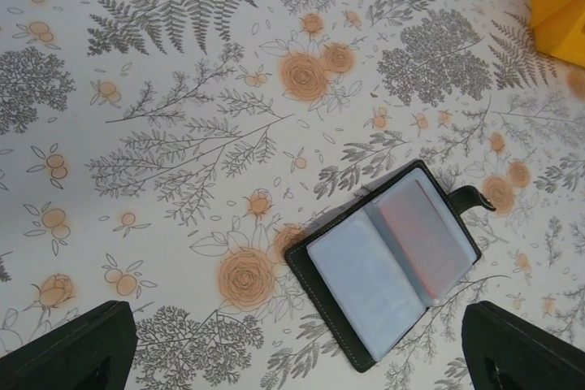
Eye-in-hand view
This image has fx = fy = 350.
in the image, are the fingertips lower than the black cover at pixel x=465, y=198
Yes.
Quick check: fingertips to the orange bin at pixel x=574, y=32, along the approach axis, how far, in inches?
Close to 13.2 in.
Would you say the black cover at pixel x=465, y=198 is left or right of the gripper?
I'm going with right.
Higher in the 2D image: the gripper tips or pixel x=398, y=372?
In the 2D image, the gripper tips appear higher than pixel x=398, y=372.
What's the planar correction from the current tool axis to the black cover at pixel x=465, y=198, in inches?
It's 5.8 in to the right and 2.5 in down in the gripper's frame.
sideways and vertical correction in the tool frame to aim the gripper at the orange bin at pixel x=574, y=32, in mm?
The alignment correction needed for the orange bin at pixel x=574, y=32 in the gripper's frame is 289 mm to the right and 71 mm up.
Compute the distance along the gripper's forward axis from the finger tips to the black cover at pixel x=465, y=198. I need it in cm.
21.1 cm in the pointing direction.
